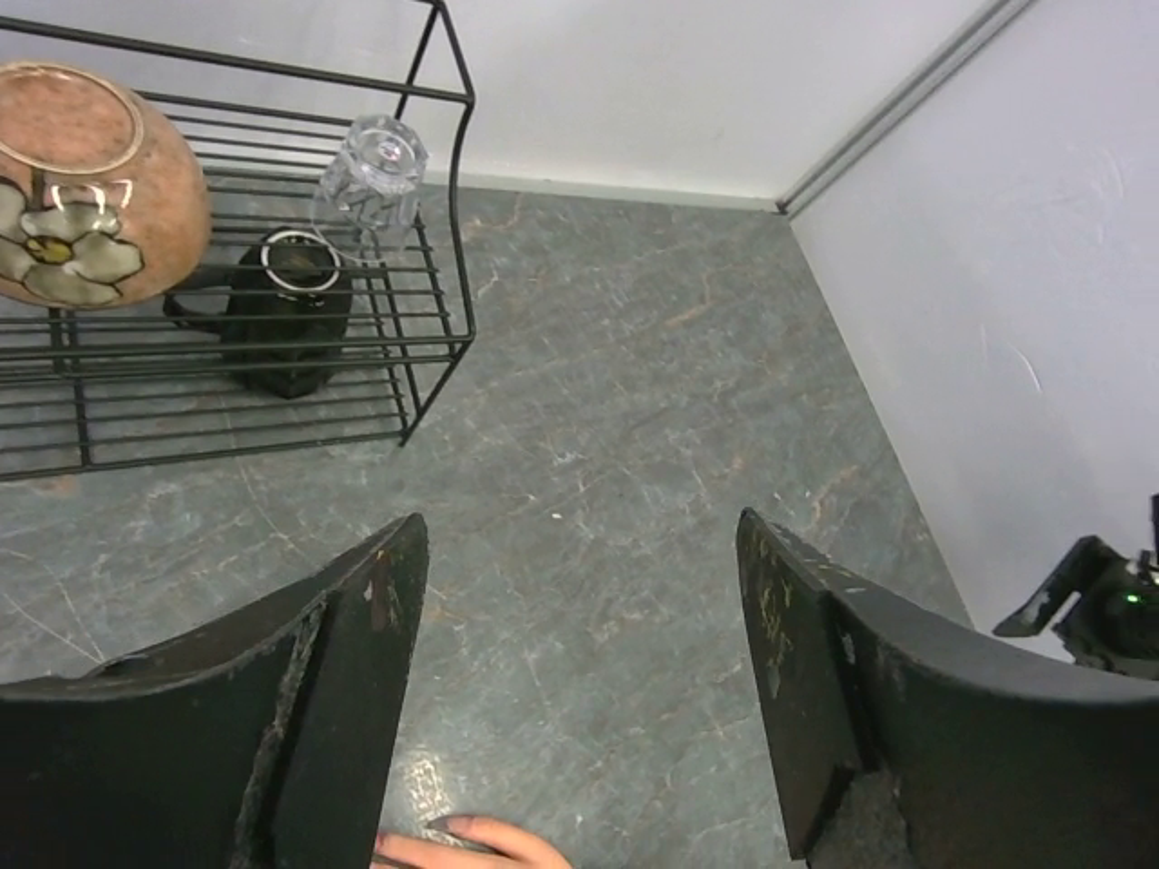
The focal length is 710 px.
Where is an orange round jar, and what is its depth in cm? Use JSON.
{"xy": [102, 185], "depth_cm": 33.1}
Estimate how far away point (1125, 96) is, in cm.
69.7
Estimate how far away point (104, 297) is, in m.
0.356
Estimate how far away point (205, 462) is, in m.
0.495
